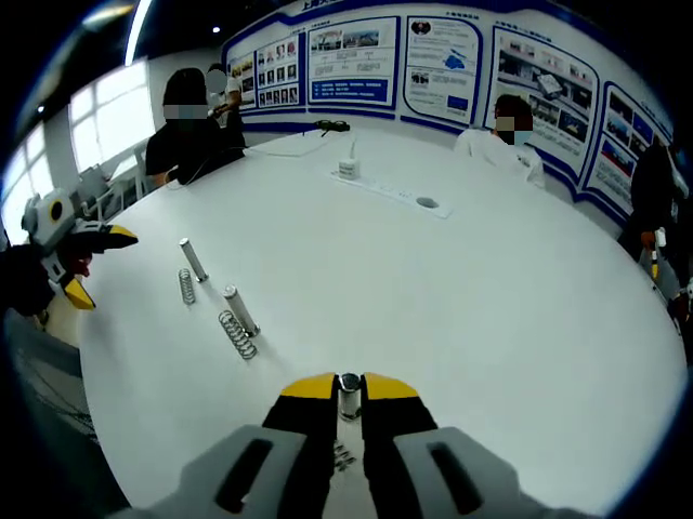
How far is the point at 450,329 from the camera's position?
0.199m

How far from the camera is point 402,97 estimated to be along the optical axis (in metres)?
1.651

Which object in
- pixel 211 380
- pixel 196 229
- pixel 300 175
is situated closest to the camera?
pixel 211 380

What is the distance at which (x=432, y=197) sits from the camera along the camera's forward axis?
404 mm

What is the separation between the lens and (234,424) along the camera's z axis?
0.421ft

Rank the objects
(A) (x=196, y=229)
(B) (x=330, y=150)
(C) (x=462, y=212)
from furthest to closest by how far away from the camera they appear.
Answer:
1. (B) (x=330, y=150)
2. (C) (x=462, y=212)
3. (A) (x=196, y=229)

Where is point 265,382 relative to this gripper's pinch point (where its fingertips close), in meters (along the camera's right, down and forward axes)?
(-0.072, 0.031, 0.033)

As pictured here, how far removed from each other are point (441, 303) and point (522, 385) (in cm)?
12.5

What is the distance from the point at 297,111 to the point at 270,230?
2.965 meters

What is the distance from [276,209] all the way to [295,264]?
143mm

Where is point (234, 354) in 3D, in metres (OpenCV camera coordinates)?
(-0.103, 0.077, 0.174)

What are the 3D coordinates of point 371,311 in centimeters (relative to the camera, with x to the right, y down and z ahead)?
(2.1, 4.2, 21.4)

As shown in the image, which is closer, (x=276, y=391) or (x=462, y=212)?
(x=276, y=391)

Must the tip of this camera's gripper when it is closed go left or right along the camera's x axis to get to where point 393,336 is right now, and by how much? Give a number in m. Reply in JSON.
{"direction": "right", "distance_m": 0.035}

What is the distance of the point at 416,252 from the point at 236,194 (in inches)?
14.22

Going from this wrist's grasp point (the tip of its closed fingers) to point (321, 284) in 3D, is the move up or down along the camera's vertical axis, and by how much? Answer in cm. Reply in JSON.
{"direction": "up", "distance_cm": 4.4}

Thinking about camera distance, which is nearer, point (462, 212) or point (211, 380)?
point (211, 380)

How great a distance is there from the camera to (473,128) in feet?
4.764

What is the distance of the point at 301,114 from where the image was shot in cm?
241.9

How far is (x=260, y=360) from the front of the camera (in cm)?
17.2

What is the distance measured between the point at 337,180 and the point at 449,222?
240 millimetres

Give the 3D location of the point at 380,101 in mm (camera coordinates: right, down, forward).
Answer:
(298, -1631, 1788)

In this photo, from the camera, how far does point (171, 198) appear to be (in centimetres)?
42.4

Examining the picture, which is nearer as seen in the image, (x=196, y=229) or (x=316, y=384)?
(x=316, y=384)

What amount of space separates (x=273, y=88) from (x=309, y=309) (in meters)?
3.529

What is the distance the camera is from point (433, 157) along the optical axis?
0.636 meters

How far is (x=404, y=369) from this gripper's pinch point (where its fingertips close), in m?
0.065
